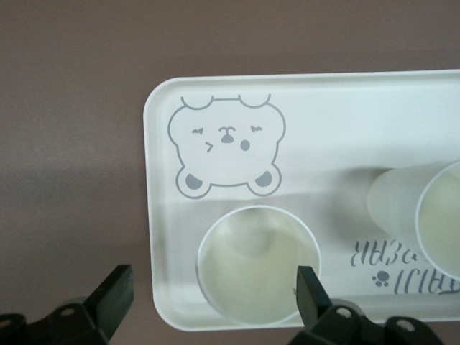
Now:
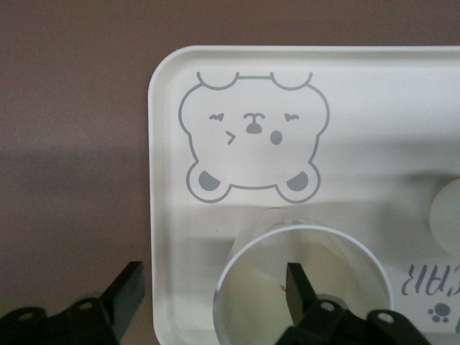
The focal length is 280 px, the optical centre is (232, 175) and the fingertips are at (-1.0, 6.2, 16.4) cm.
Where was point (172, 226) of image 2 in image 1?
[166, 219]
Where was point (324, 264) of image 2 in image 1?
[286, 243]
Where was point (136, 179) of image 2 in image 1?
[135, 183]
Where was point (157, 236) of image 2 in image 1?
[154, 227]
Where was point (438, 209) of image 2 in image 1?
[373, 196]
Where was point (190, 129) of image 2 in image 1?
[177, 141]
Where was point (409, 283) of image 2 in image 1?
[356, 256]
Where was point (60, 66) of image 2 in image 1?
[72, 96]
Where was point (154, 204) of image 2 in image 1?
[151, 202]
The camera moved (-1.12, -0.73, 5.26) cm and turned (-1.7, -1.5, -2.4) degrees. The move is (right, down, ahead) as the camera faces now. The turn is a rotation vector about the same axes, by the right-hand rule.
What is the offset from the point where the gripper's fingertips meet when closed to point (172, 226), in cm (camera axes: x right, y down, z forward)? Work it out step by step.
Same point in image 1: (166, 219)
Lens distortion: small
Corrected for the turn = (166, 219) rotated by (1.7, 1.5, 2.4) degrees = (172, 208)
Shift in y = 208 - 226 = -18 px
Pixels from centre = 208 - 175 = 33 px
Depth = (focal length * move down - pixels from centre * move ahead) / shift = (280 * (-0.73) - 33 * 5.26) / (-18) = (-204.4 - 173.58) / (-18) = -377.98 / (-18) = 21.0 cm
Right of the camera = (x - centre x) * depth / focal length = (172 - 232) * 21.0 / 280 = -4.5 cm
Down from the camera = (y - centre y) * depth / focal length = (226 - 175) * 21.0 / 280 = 3.8 cm
From the fingertips = (right, down, depth) - fingertips = (-4.5, 3.8, 21.0) - (-1.0, 6.2, 16.4) = (-3.5, -2.4, 4.6) cm
If I closed now, would that point be between the fingertips? no
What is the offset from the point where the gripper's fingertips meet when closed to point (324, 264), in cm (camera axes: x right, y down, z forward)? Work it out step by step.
Same point in image 1: (286, 243)
Lens distortion: small
Corrected for the turn = (286, 243) rotated by (1.7, 1.5, 2.4) degrees = (291, 237)
Shift in x = 291 - 324 = -33 px
Pixels from centre = 291 - 232 = 59 px
Depth = (focal length * move right - pixels from centre * move ahead) / shift = (280 * (-1.12) - 59 * 5.26) / (-33) = (-313.6 - 310.34) / (-33) = -623.94 / (-33) = 18.9 cm
Right of the camera = (x - centre x) * depth / focal length = (324 - 232) * 18.9 / 280 = 6.2 cm
Down from the camera = (y - centre y) * depth / focal length = (264 - 175) * 18.9 / 280 = 6.0 cm
From the fingertips = (right, down, depth) - fingertips = (6.2, 6.0, 18.9) - (-1.0, 6.2, 16.4) = (7.2, -0.2, 2.5) cm
If I closed now, would that point be between the fingertips? no
